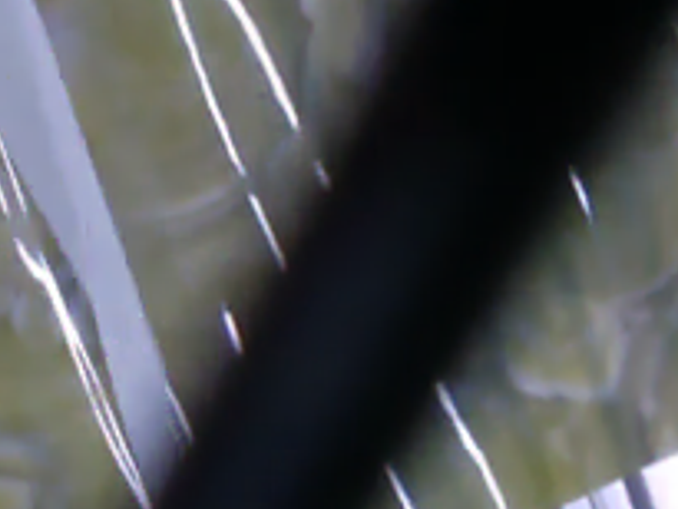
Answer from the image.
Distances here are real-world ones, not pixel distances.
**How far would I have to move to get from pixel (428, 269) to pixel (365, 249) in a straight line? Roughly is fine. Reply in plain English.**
Just about 30 mm.

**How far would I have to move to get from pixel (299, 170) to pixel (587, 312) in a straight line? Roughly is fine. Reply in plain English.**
Just about 146 mm.

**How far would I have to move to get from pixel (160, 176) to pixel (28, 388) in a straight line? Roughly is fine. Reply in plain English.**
Just about 102 mm.

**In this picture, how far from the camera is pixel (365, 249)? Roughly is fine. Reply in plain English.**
656 mm.

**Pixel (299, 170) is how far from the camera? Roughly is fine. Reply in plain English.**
That's 624 mm.

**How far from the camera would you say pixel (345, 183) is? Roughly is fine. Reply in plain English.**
The camera is 644 mm from pixel (345, 183).

